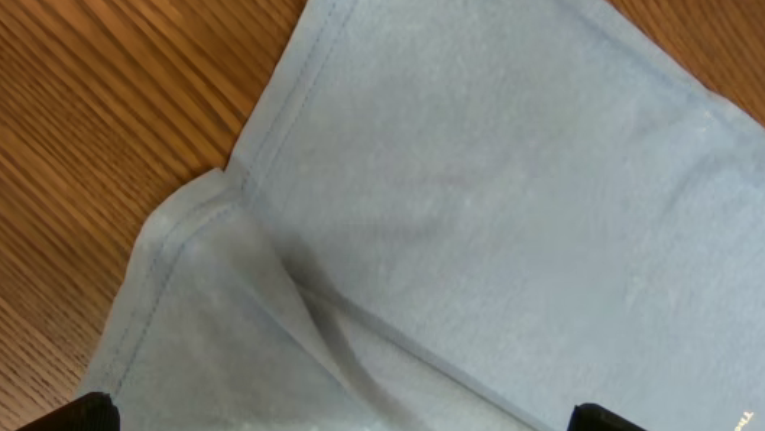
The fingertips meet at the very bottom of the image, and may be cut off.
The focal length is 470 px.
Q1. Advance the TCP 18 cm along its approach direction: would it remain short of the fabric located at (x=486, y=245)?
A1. No.

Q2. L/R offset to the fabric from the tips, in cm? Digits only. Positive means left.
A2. -5.8

